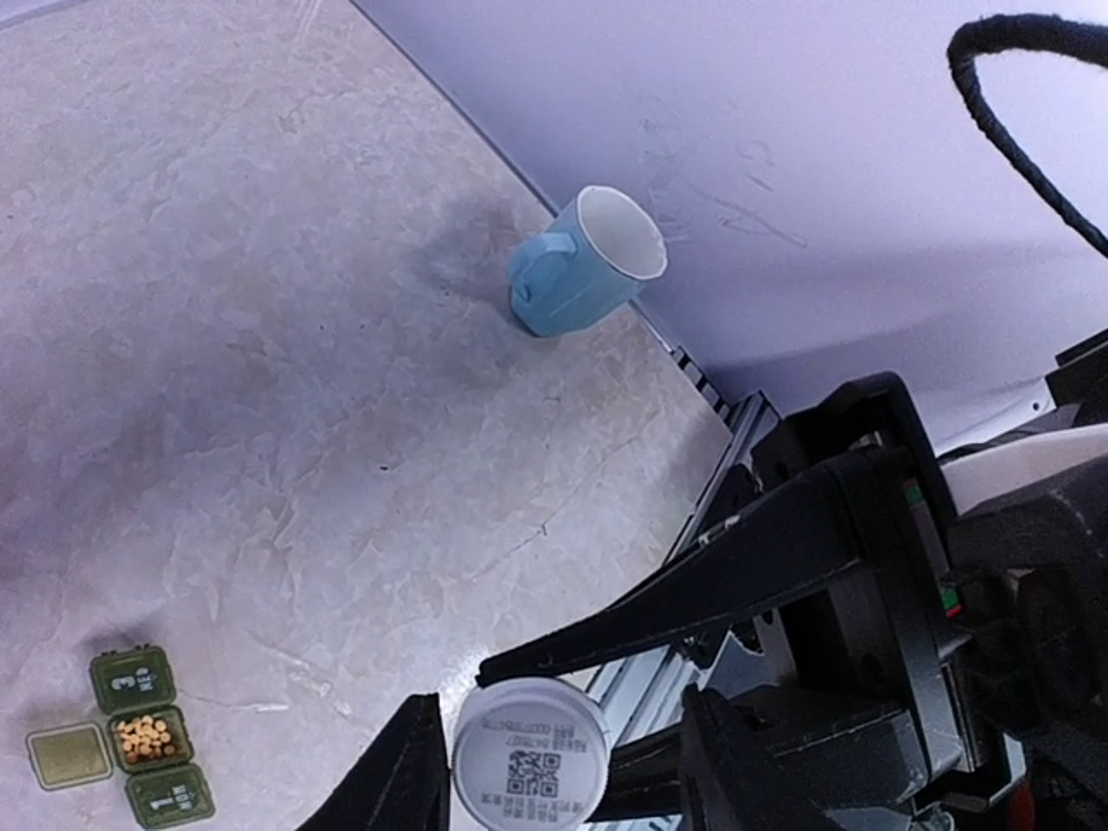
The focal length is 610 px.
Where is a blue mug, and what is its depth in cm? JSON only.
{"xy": [575, 272], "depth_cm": 41.3}
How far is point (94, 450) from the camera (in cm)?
26.6
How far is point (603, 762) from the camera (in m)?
0.09
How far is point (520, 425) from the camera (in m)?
0.44
